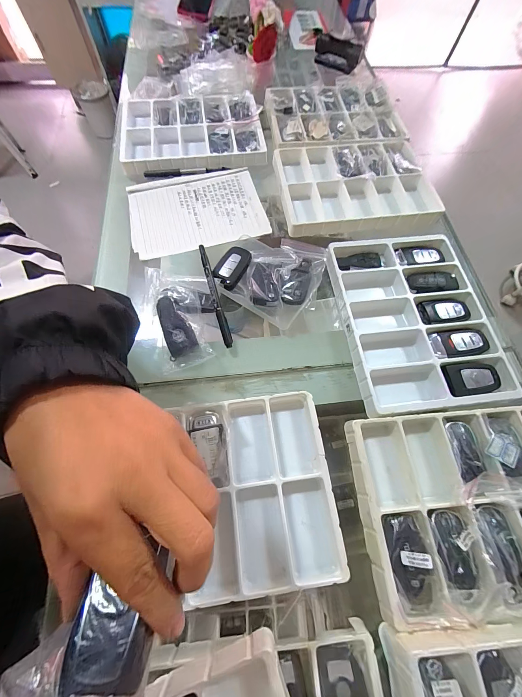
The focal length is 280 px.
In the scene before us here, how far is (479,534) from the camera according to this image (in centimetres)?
26.0

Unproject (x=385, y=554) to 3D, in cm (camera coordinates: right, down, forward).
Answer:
(11.5, 18.9, 25.4)

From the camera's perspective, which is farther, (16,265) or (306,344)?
(306,344)

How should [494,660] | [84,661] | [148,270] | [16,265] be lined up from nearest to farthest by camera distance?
[84,661]
[16,265]
[494,660]
[148,270]

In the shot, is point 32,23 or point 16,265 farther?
point 32,23

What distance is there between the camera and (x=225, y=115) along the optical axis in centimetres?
49.8

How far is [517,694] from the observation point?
205mm

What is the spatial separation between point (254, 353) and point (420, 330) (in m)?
0.210

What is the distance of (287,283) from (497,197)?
219.1cm

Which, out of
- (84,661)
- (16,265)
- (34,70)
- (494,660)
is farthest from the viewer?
(34,70)

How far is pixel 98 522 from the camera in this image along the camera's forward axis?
0.352 ft

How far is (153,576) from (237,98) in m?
0.704

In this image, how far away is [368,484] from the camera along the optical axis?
27.8cm

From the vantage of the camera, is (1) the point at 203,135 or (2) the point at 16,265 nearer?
(2) the point at 16,265

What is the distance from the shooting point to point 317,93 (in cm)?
53.3

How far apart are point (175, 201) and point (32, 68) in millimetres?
2495

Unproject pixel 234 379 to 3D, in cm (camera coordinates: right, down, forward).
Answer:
(-3.3, 3.9, 34.1)

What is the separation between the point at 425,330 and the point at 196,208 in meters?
0.379

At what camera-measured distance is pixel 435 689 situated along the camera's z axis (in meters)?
0.203

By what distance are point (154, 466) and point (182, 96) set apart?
659mm

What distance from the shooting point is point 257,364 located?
34.9cm

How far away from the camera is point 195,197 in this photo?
1.465ft

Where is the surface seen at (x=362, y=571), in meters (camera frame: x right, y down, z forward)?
(0.138, 0.302, 0.376)
